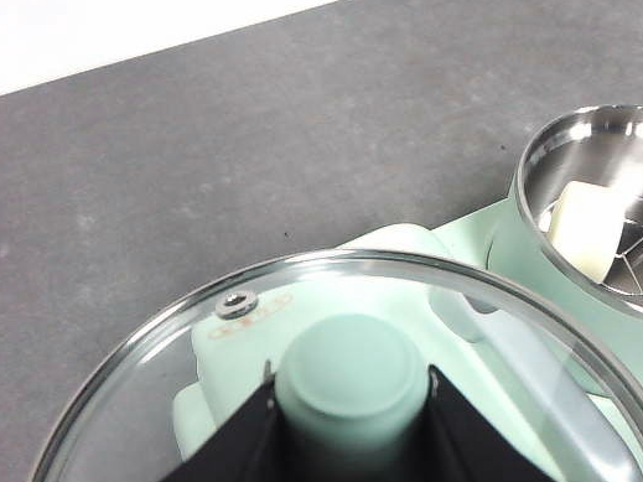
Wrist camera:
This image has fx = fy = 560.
Q: Need depth of the smooth bun located at 586,232 from the camera.
A: about 311 millimetres
Q: Quick one: how much further out is the spot at 487,87 than the steamer located at 532,247?
A: about 275 millimetres
Q: Depth estimate for the spot at 160,154, please.
A: about 520 millimetres
Q: Distance of the spot at 605,264 relative to the smooth bun located at 586,232?
A: about 22 millimetres
Q: distance camera the spot at 118,205
A: about 485 millimetres
Q: Tell me the distance from the viewpoint to the spot at 86,408.
A: about 154 millimetres
Q: Is the spot at 605,264 nearer to the camera than the spot at 139,280, or the other way round?
A: the spot at 605,264
